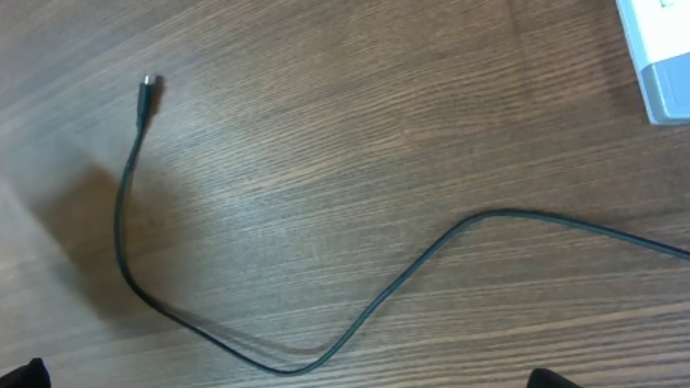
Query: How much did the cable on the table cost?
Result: Can't tell from the photo
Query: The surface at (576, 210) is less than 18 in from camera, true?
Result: yep
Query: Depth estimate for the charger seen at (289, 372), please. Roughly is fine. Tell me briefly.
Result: The charger seen at (289, 372) sits 13 in from the camera.
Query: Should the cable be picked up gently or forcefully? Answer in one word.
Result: Gently
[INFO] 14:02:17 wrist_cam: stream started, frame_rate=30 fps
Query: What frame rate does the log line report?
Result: The log line reports a frame rate of 30 fps.
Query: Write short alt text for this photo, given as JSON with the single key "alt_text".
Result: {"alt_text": "A dark cable lying in a loose curve across a brown wood-grain surface, with a pale object at the top right corner"}
